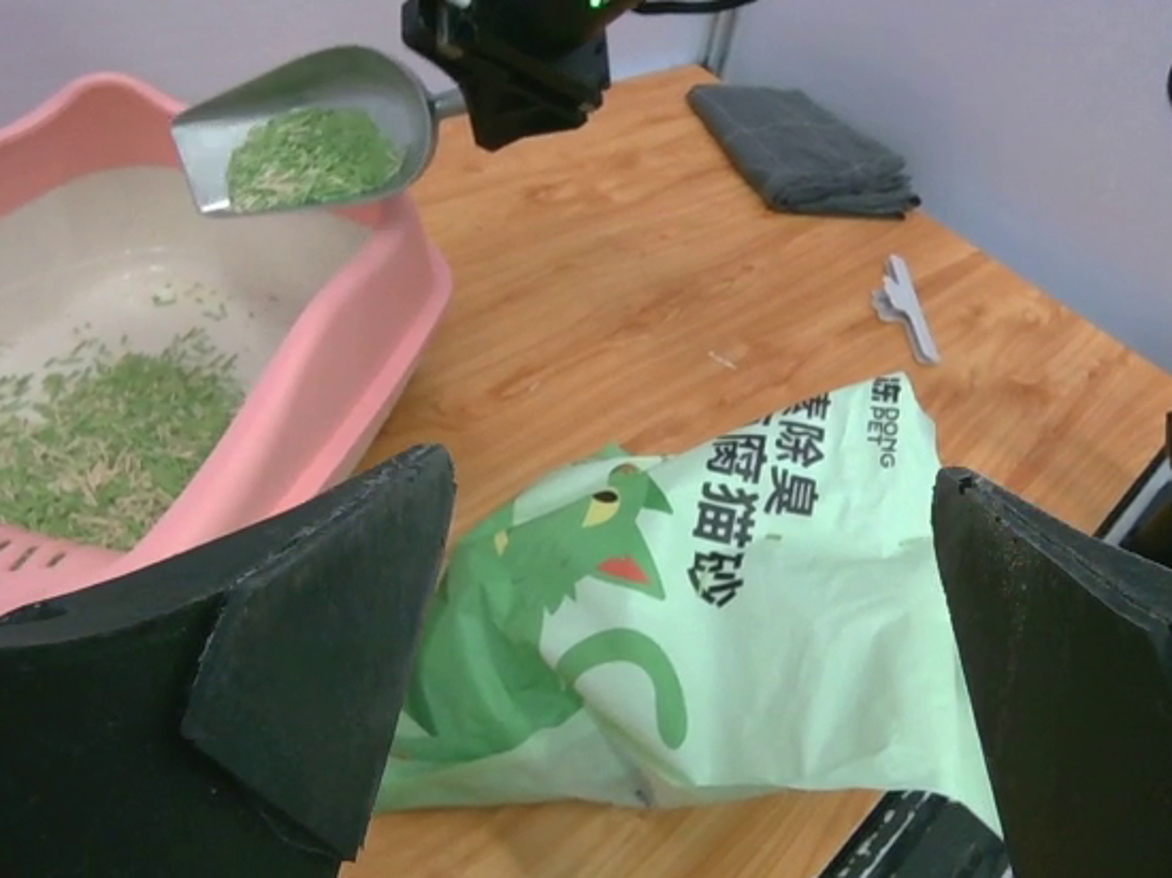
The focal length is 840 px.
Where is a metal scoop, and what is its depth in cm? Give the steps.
Location: (342, 77)
Edges: (297, 61), (344, 202)
Size in the image = √((344 − 297)² + (202 − 61)²) = 149 px
Real size ≈ 7.7 cm
Depth = focal length × real size / size in the image = 840 × 7.7 / 149 = 43.4 cm
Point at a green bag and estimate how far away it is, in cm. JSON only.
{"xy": [710, 623], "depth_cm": 35.6}
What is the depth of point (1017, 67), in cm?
84.3
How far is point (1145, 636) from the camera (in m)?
0.079
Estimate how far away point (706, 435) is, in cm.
61.6
